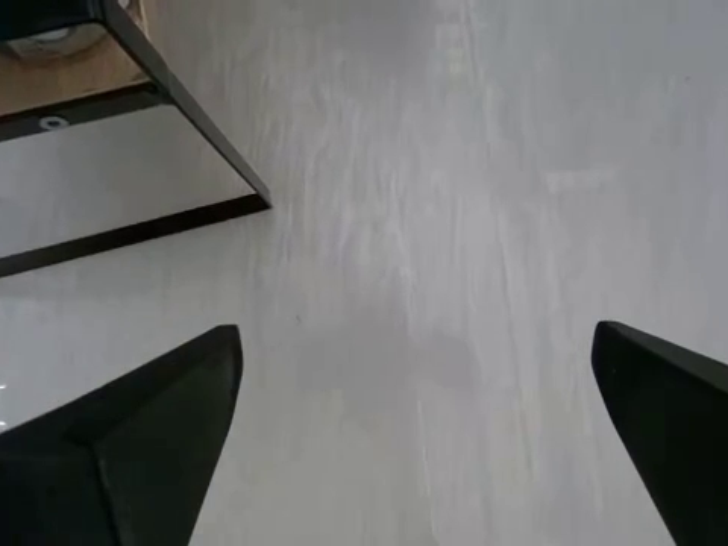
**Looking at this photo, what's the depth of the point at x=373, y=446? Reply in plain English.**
The depth of the point at x=373, y=446 is 26.6 centimetres.

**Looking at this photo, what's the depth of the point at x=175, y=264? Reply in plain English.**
The depth of the point at x=175, y=264 is 28.0 centimetres.

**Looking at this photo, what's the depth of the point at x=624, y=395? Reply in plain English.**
The depth of the point at x=624, y=395 is 9.7 centimetres.

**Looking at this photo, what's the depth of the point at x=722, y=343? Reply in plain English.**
The depth of the point at x=722, y=343 is 26.6 centimetres.

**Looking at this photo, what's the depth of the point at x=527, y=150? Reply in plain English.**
The depth of the point at x=527, y=150 is 28.1 centimetres.

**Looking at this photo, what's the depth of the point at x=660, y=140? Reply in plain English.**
The depth of the point at x=660, y=140 is 27.9 centimetres.

